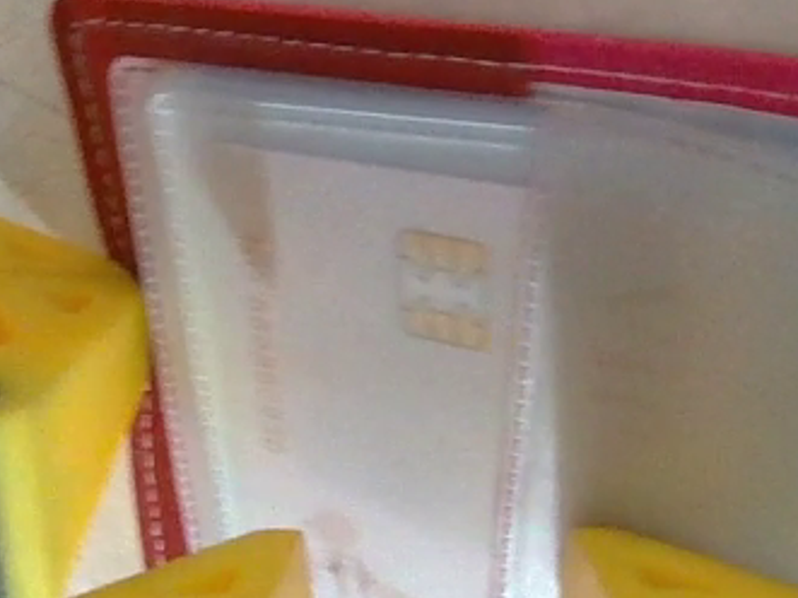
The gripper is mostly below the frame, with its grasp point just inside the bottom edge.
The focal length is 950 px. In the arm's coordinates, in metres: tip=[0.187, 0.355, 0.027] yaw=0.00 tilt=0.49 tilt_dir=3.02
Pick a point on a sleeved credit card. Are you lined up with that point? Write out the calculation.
Sleeved credit card: pixel (389, 411)
Spot straight below the gripper: (485, 510)
Gap right in the image ~ -0.011 m
Gap up in the image ~ 0.010 m
Image right, in the arm's axes = (cos(yaw), sin(yaw)) = (cos(0.00), sin(0.00)) = (1.000, 0.000)
Image up, in the arm's axes = (-sin(yaw), cos(yaw)) = (0.000, 1.000)
Move = gap right * image right + gap up * image up = -0.011 * (1.000, 0.000) + 0.010 * (0.000, 1.000) = (-0.011, 0.010) m
Goal = tip + move = (0.187, 0.355) + (-0.011, 0.010) = (0.176, 0.365) m
Distance to move = sqrt((-0.011)**2 + 0.010**2) = 0.015 m
Lined up (within 0.02 m)? 0.015 < 0.02, so yes
